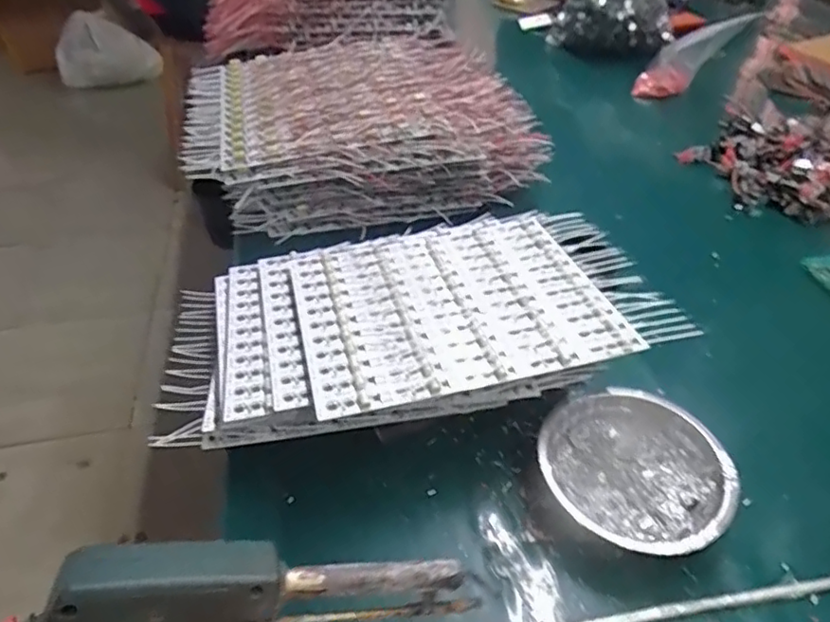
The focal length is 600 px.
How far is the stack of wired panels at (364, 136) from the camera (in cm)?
73.4
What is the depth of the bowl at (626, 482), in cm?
42.6
